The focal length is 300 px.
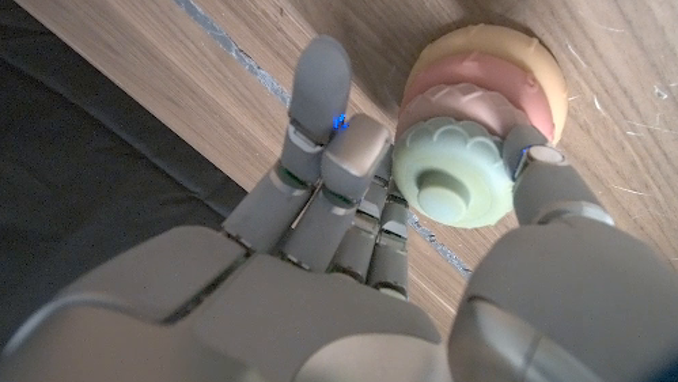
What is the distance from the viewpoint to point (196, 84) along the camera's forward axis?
0.342 meters

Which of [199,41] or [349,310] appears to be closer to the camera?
[349,310]

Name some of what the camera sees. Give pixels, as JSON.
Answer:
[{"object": "pale green ring", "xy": [454, 181]}, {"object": "wider tan ring", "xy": [530, 65]}, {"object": "pink ring", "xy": [468, 87]}]

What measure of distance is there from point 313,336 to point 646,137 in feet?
0.624

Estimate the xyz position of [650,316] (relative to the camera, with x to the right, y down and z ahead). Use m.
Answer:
(0.049, 0.018, 0.043)

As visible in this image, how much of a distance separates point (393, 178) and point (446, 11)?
0.085 metres

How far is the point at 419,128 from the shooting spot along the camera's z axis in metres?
0.131

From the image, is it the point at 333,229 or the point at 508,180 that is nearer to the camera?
the point at 333,229

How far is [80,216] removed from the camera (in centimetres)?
40.0

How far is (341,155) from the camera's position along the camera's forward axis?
0.285ft

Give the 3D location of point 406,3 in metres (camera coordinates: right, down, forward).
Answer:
(0.037, -0.093, 0.163)

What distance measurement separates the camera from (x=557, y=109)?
0.458 feet

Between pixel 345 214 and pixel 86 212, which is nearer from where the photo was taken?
pixel 345 214

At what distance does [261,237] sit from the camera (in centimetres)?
8.8

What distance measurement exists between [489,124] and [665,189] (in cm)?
12.7

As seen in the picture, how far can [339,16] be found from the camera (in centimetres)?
19.2

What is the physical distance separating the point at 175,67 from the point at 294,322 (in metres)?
0.349

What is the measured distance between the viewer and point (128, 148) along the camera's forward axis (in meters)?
0.441
